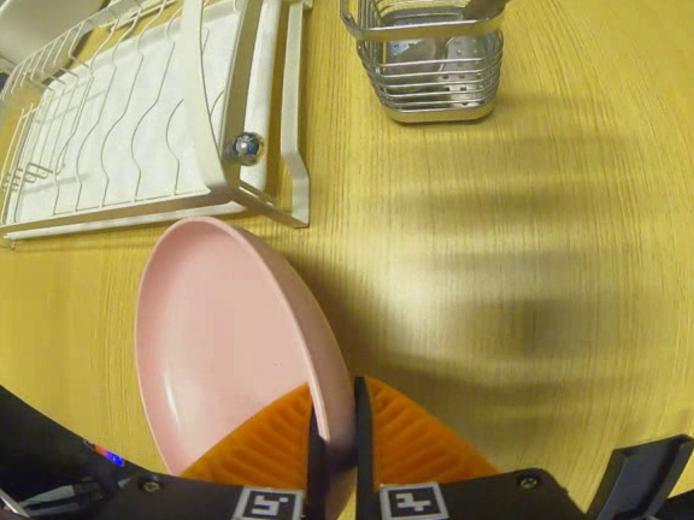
Q: What depth does the camera see the round wooden table at x=583, y=237 at?
A: approx. 18.3 centimetres
Q: What's the depth of the white dish rack at x=137, y=105 in this frame?
A: approx. 30.0 centimetres
Q: Could you estimate how far the pink plate at x=216, y=338 is from the camera?
A: approx. 20.8 centimetres
Q: How far into the scene is point x=471, y=193, counting from the camera?
A: approx. 20.6 centimetres
Q: distance the white dish rack at x=137, y=105 and the round wooden table at x=583, y=237
A: approx. 37.1 centimetres
